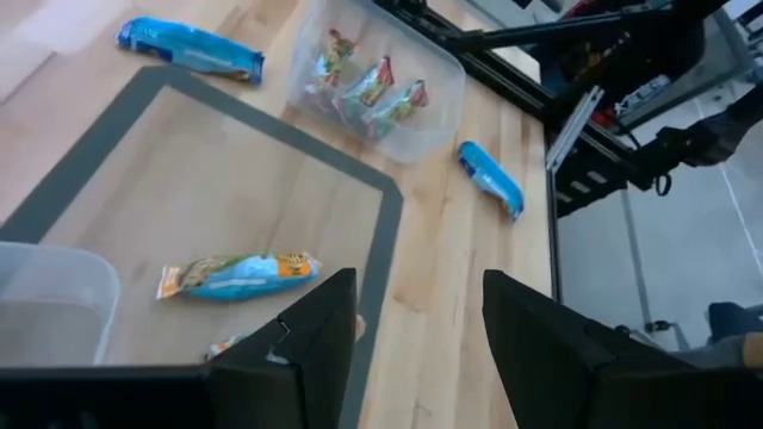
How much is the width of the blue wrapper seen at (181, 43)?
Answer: 3.8 cm
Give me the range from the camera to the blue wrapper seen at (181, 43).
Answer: 36.9 cm
